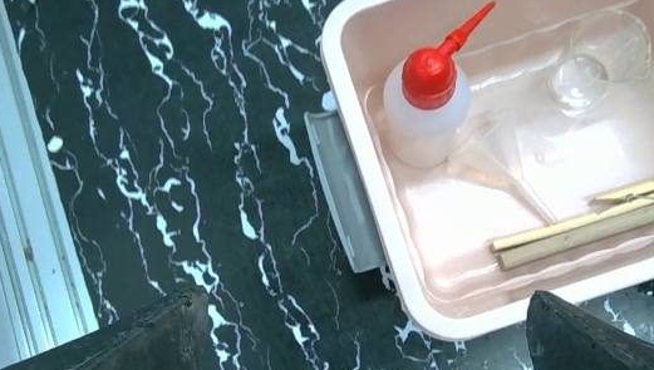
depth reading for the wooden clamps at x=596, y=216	16.4 inches.
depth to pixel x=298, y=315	17.6 inches.
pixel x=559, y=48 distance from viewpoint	18.1 inches.
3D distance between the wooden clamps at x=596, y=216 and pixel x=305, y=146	9.7 inches.
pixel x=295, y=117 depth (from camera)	18.9 inches.
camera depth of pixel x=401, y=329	17.0 inches.
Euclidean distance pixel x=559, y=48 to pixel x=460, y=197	6.1 inches.
